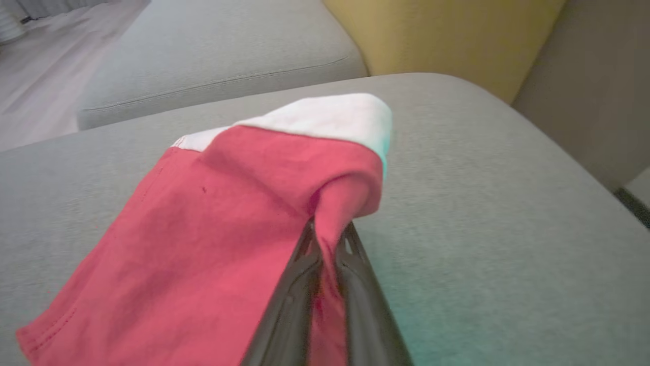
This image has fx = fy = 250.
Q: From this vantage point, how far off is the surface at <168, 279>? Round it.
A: 12 cm
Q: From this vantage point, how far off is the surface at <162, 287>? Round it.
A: 12 cm
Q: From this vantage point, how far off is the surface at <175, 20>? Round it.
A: 54 cm
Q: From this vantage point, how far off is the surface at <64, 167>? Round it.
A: 23 cm
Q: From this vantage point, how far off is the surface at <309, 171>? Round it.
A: 10 cm
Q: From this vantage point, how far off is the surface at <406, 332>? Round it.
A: 14 cm
